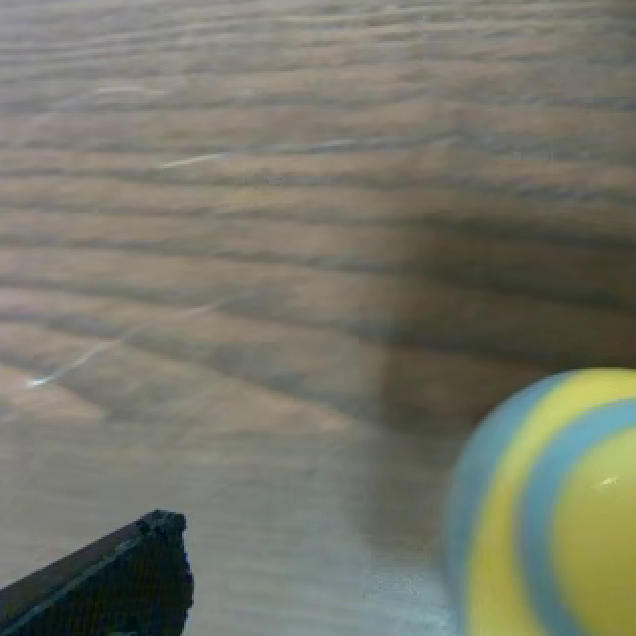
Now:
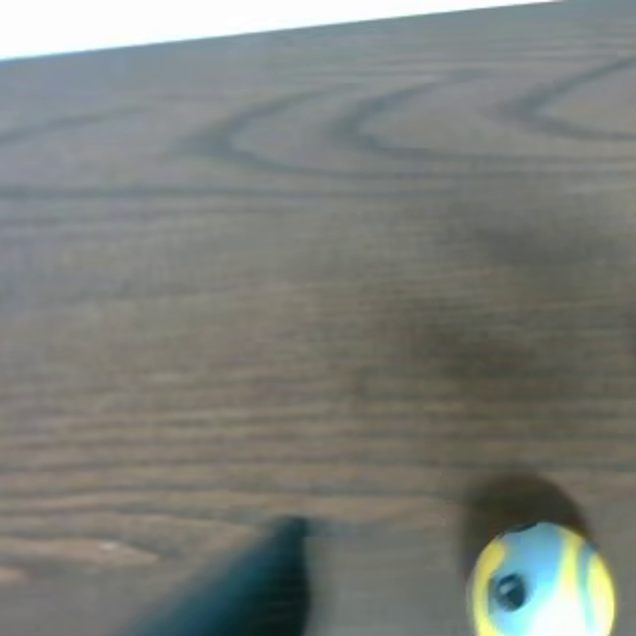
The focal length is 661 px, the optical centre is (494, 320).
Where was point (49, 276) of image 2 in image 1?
out of view
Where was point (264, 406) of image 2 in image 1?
[285, 153]
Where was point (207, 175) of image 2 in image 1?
out of view
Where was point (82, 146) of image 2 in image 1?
out of view
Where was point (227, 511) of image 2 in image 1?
[215, 347]
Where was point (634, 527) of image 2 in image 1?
out of view
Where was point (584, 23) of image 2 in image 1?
out of view
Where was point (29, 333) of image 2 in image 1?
out of view
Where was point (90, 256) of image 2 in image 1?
out of view
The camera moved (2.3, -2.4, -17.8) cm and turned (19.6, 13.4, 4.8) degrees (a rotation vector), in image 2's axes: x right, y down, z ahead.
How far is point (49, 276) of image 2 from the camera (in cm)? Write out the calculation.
Match in image 1: out of view, so can't triangulate
Depth ≈ 37.7 cm
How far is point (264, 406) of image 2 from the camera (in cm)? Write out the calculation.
Match in image 1: (285, 153)
Lens distortion: small
Without the rotation = (285, 153) rotated by (-19.6, -13.4, -4.8) degrees = (99, 404)
Shift in x = 99 − 264 = -165 px
Pixels from centre = 99 − 494 = -395 px
Depth = (focal length × move right − pixels from centre × move ahead) / shift = (661 × 2.3 − (-395) × (-17.8)) / (-165) = (1520.3 − 7031) / (-165) = -5510.7 / (-165) = 33.4 cm
